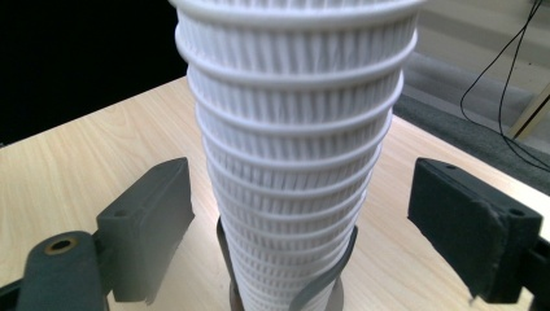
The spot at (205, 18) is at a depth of 6.7 cm.
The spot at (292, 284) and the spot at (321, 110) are 11.3 cm apart.
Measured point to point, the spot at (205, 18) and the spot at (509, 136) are 175.3 cm apart.
